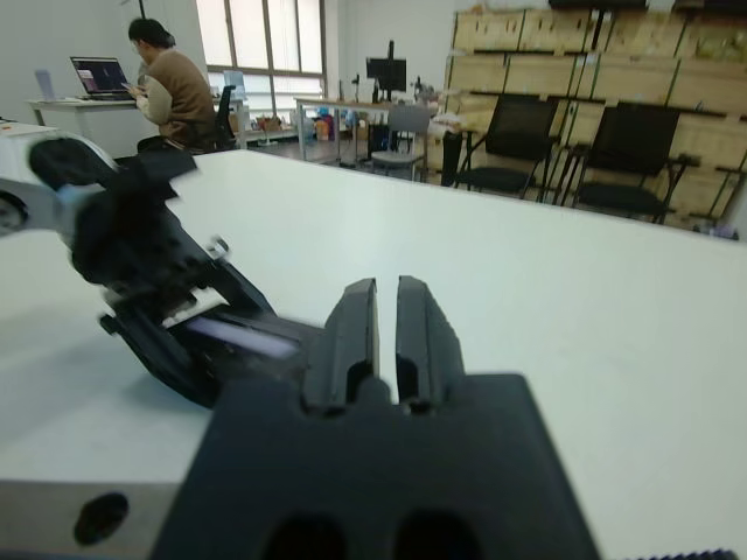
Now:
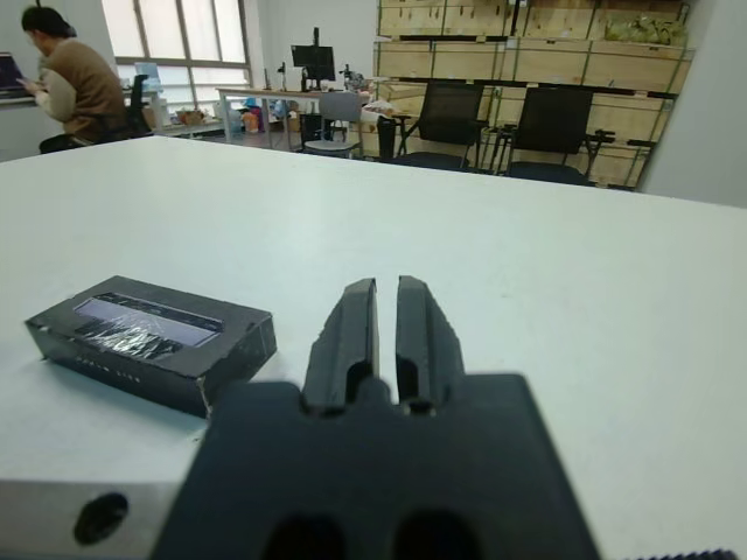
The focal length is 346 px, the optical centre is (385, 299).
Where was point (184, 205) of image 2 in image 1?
[258, 222]
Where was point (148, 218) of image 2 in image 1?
[227, 234]
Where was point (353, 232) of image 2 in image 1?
[406, 261]
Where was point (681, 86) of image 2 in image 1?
out of view
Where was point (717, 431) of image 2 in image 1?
out of view
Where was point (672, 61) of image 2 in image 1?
out of view
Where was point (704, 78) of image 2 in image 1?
out of view
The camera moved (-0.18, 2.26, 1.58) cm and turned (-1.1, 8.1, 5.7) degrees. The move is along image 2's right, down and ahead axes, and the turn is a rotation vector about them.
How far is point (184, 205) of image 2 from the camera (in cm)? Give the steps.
Same point in image 1: (258, 222)
Lens distortion: small
Corrected for the turn = (258, 222) rotated by (1.1, -8.1, -5.7) degrees = (190, 226)
Shift in y = 226 − 205 = 21 px
Pixels from centre = 226 − 299 = -73 px
Depth = (focal length × move down − pixels from centre × move ahead) / shift = (346 × 2.26 − (-73) × 1.58) / 21 = (781.96 − (-115.34)) / 21 = 897.3 / 21 = 42.7 cm
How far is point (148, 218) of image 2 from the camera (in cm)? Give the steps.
Same point in image 1: (227, 234)
Lens distortion: small
Corrected for the turn = (227, 234) rotated by (1.1, -8.1, -5.7) degrees = (156, 241)
Shift in y = 241 − 218 = 23 px
Pixels from centre = 241 − 299 = -58 px
Depth = (focal length × move down − pixels from centre × move ahead) / shift = (346 × 2.26 − (-58) × 1.58) / 23 = (781.96 − (-91.64)) / 23 = 873.6 / 23 = 38.0 cm
